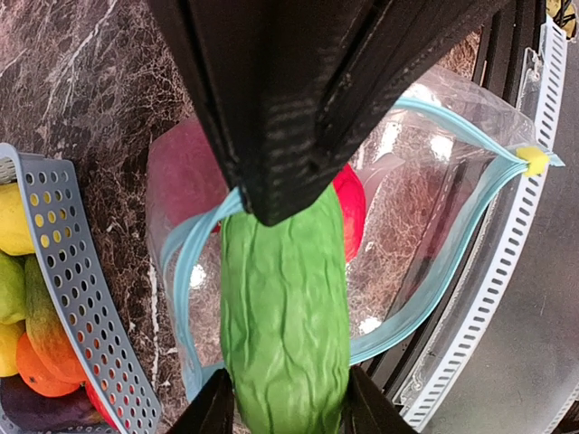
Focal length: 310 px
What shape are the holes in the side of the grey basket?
Round
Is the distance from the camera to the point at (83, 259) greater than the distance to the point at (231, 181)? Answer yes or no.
Yes
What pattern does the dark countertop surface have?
Marble-like, with pale veins
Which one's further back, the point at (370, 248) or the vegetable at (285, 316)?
The point at (370, 248)
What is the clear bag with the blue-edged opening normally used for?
Storing food or small items
